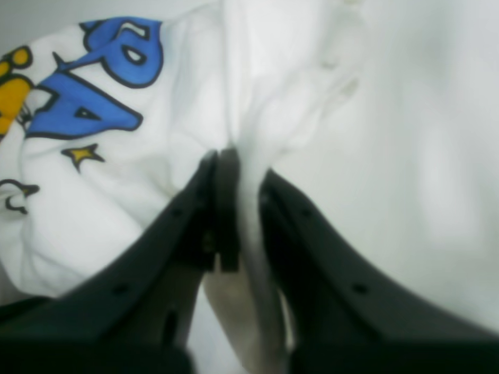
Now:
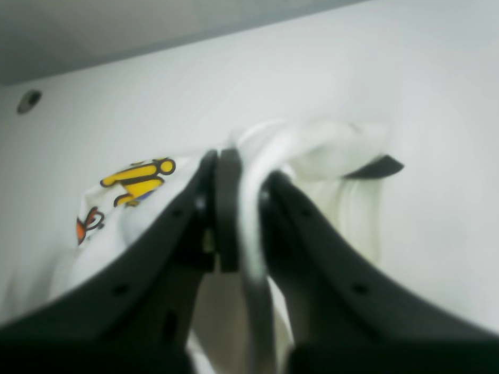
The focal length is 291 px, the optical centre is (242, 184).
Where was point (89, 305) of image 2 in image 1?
on the gripper
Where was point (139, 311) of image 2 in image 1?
on the gripper
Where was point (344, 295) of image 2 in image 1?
on the gripper
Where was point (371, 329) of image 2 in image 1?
on the gripper
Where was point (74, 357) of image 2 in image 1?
on the gripper
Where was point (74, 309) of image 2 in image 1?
on the gripper
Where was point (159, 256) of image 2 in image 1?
on the gripper
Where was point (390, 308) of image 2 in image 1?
on the gripper
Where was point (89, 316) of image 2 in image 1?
on the gripper
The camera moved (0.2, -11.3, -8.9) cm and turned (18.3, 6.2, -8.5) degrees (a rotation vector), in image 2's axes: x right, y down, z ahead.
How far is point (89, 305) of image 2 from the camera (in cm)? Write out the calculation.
In image 1: it moves with the camera, so can't triangulate
Estimated depth ≈ 5.3 cm
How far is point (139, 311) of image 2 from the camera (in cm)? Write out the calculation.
In image 1: it moves with the camera, so can't triangulate
Estimated depth ≈ 5.4 cm
